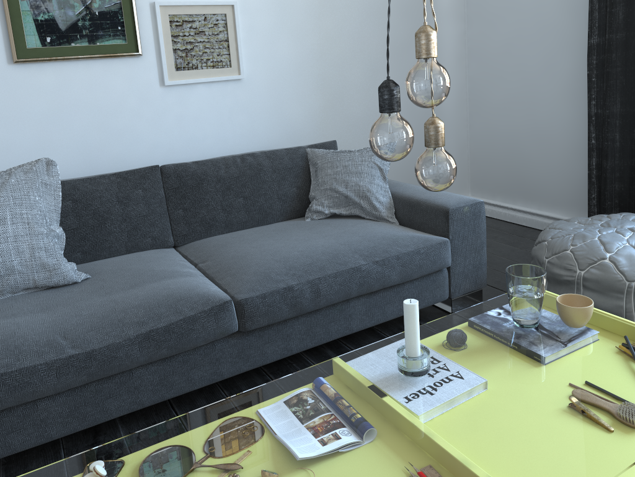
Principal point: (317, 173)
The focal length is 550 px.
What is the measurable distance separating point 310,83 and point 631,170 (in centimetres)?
175

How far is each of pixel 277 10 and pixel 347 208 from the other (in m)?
1.20

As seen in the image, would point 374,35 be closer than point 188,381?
No

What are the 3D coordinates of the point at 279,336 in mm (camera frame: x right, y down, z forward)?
(-135, 577, 1936)

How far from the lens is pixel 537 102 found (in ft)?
10.9

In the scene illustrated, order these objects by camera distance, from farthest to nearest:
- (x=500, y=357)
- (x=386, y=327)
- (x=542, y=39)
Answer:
(x=500, y=357)
(x=542, y=39)
(x=386, y=327)

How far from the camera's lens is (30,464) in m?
1.63

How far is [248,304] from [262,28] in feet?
5.55

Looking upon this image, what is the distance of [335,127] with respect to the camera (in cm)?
330

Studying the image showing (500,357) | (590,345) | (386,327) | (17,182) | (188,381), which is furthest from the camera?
(500,357)

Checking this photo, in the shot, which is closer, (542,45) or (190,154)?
(190,154)

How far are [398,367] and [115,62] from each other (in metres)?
2.06

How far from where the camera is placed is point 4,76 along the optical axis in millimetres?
2412

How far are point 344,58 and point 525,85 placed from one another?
114 cm

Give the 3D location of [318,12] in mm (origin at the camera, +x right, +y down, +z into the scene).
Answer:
(5, -925, 3150)

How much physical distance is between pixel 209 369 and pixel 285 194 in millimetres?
1042

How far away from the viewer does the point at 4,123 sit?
2.44m

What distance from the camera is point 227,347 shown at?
1840 millimetres

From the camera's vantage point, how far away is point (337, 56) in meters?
3.25

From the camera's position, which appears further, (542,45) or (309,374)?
(309,374)

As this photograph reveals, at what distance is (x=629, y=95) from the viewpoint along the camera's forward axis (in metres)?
2.69

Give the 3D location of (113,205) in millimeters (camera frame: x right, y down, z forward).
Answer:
(-865, 138, 2313)

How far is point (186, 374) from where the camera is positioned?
5.84 ft
